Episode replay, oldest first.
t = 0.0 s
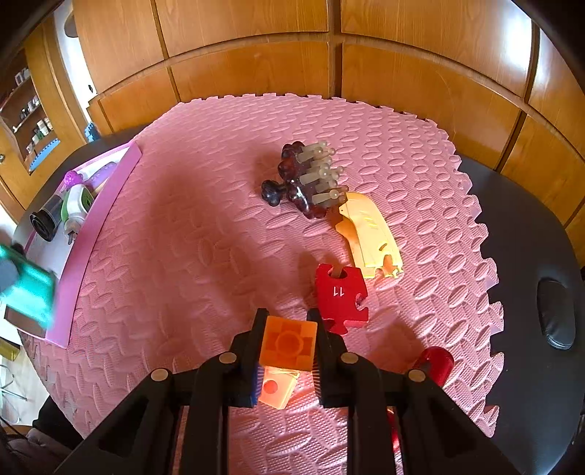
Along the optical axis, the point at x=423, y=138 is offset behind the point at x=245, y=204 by 62 mm.
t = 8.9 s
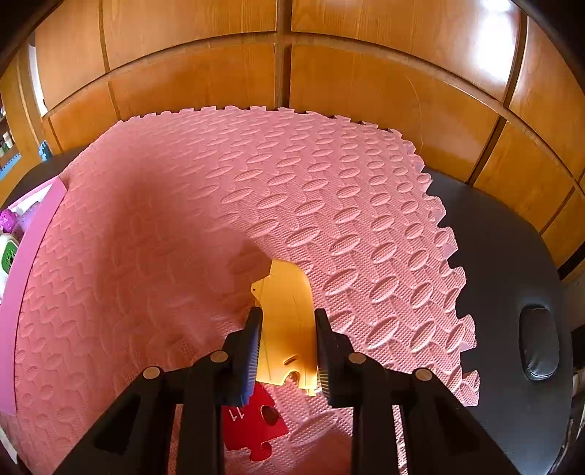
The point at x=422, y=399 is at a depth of 52 mm.
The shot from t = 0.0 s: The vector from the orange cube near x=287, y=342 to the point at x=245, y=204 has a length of 150 mm.
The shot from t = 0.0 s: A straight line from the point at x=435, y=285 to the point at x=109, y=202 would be 360 mm long.
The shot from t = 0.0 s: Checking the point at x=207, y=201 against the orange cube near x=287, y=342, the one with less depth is the orange cube near x=287, y=342.
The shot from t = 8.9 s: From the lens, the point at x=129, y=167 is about 216 mm away.
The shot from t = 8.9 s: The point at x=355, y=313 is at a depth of 134 mm.
